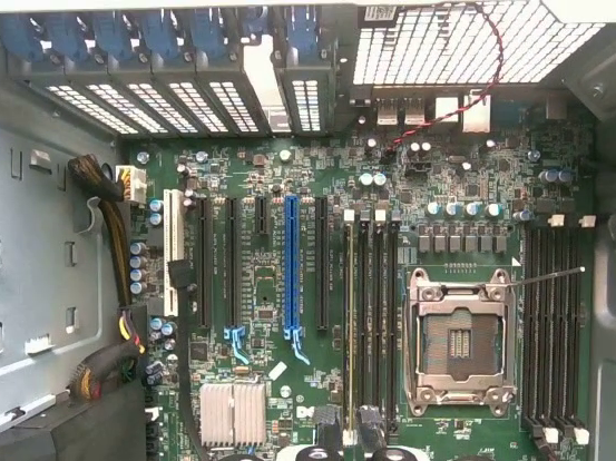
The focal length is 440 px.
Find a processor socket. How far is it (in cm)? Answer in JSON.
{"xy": [459, 323], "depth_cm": 30.1}
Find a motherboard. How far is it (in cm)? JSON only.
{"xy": [373, 272], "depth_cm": 30.3}
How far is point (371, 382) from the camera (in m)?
0.304
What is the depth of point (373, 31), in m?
0.197
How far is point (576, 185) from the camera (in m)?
0.299
